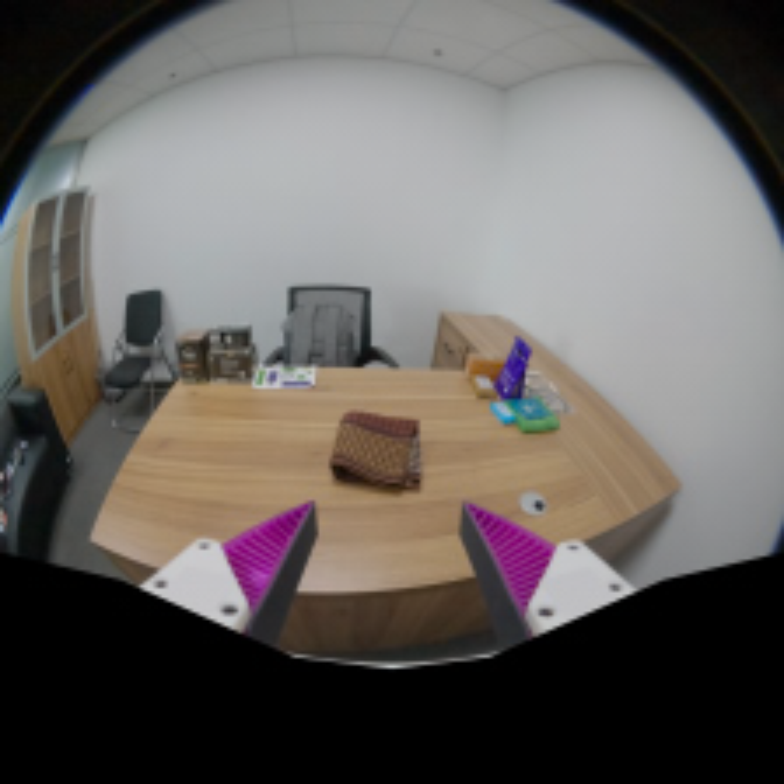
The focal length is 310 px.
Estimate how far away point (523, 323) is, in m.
1.664
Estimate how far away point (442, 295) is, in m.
2.058
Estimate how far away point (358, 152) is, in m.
1.432
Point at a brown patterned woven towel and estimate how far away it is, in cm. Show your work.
Position in the image: (369, 446)
Edges: (334, 449), (418, 449)
Apparent size = 418 - 334 = 84 px
Physical size ≈ 17.9 cm
Depth = focal length × physical size / apparent size = 310 × 17.9 / 84 = 66.1 cm
